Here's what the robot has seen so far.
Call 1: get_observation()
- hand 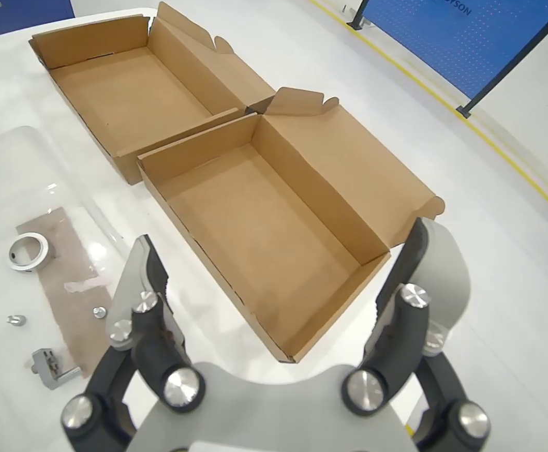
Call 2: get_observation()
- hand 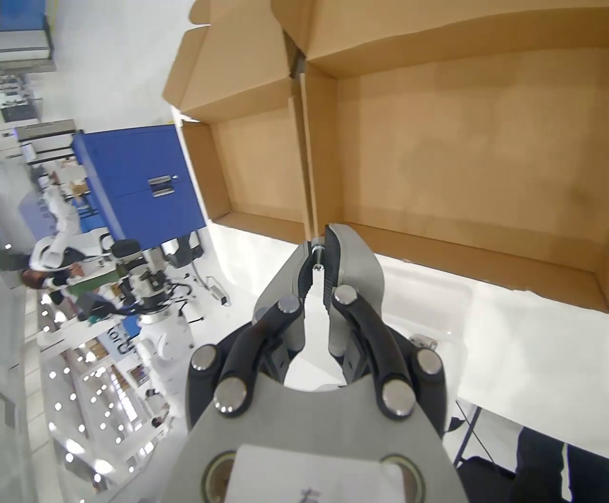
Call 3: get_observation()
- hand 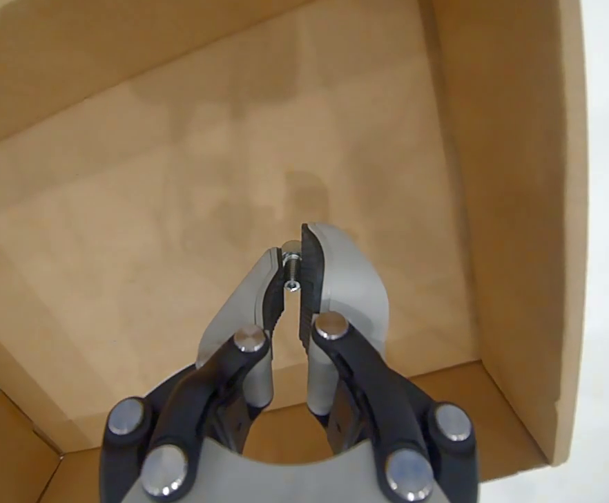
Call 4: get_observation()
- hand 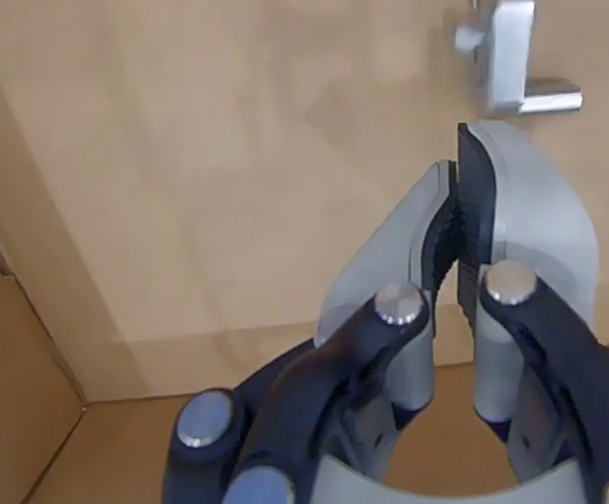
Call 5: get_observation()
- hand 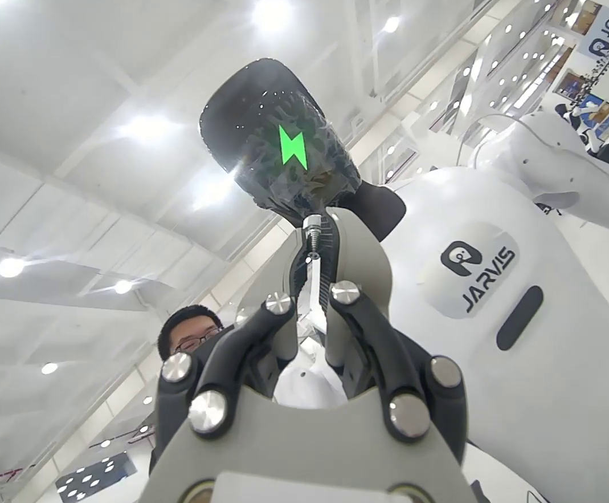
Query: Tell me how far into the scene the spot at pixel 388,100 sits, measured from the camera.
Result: Approx. 13.9 feet.
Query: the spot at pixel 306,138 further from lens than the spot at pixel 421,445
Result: Yes.
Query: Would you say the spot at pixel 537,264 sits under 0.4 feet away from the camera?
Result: No.
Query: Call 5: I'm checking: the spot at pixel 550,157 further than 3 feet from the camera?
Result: No.
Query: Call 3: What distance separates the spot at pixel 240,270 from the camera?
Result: Approx. 0.6 feet.
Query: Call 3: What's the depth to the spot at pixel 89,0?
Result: Approx. 0.2 feet.
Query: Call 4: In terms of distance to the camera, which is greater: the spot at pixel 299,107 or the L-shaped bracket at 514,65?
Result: The spot at pixel 299,107.
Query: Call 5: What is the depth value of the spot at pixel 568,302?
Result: Approx. 0.9 feet.
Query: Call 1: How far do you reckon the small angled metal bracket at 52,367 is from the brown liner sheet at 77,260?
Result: Approx. 0.4 feet.
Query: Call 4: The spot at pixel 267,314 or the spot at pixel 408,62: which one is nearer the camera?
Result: The spot at pixel 408,62.
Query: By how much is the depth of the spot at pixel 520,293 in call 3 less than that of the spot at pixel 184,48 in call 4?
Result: 0.1 feet.
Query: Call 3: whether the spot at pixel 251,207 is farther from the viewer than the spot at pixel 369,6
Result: Yes.
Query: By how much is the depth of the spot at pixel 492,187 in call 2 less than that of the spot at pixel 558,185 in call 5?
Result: 0.4 feet.
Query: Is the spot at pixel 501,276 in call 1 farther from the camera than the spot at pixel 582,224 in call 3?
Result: Yes.
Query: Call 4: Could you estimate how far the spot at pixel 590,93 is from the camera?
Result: Approx. 0.5 feet.
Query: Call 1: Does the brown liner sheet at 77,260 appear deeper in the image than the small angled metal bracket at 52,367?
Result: Yes.
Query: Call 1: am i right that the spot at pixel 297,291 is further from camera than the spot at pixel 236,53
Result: No.
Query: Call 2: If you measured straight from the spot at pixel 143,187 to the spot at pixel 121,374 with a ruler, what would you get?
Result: Approx. 16.6 feet.
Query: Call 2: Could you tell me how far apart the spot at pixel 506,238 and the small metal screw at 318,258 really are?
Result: Approx. 0.8 feet.
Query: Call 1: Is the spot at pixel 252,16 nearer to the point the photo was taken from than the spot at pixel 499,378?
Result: No.
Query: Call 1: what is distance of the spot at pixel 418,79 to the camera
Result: Approx. 8.0 feet.
